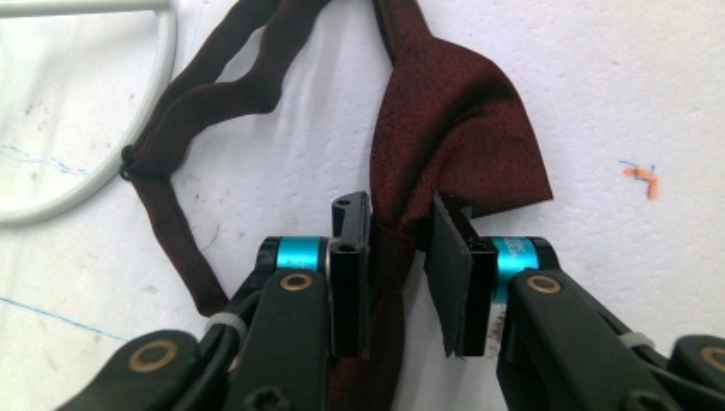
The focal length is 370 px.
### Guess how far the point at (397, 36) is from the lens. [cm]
10 cm

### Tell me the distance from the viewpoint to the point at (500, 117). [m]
0.09 m

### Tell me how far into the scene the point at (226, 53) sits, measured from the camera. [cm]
11 cm

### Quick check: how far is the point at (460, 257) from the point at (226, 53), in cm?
9 cm

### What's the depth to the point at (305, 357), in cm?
5 cm

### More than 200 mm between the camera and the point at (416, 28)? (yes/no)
No

